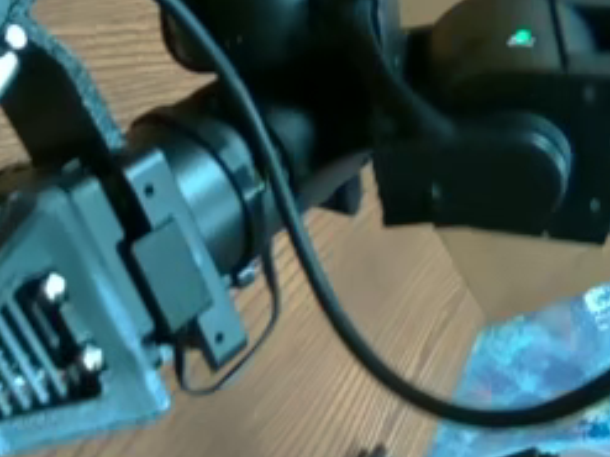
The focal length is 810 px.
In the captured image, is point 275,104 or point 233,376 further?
point 233,376

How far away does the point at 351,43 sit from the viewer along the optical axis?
0.819 ft

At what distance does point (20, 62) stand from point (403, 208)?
12.2 cm

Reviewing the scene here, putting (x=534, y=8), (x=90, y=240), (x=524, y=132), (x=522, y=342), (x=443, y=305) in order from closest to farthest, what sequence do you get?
(x=90, y=240) → (x=524, y=132) → (x=534, y=8) → (x=443, y=305) → (x=522, y=342)

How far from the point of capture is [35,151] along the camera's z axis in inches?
9.14

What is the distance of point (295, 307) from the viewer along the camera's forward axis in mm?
619

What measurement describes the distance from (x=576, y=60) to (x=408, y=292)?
0.59 m

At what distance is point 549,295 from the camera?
95.4 cm

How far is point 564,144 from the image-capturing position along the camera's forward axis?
0.24m

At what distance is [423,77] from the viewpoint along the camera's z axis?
253 millimetres

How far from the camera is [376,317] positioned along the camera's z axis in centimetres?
73.0

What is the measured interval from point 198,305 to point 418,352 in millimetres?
587

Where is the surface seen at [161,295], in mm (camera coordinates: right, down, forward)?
(-37, 17, 204)

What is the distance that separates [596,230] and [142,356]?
0.14 m

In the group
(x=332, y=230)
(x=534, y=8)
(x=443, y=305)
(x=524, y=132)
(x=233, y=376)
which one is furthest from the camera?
(x=443, y=305)

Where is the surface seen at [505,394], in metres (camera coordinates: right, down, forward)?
(0.238, 0.202, 1.010)

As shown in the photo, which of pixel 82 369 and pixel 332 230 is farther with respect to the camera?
pixel 332 230

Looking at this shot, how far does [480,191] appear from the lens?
0.805 feet

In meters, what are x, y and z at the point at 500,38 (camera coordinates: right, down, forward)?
(0.054, -0.053, 0.242)

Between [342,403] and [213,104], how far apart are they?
405 millimetres

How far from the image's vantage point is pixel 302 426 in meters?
0.56

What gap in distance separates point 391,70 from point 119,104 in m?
0.34

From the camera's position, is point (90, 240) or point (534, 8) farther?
point (534, 8)
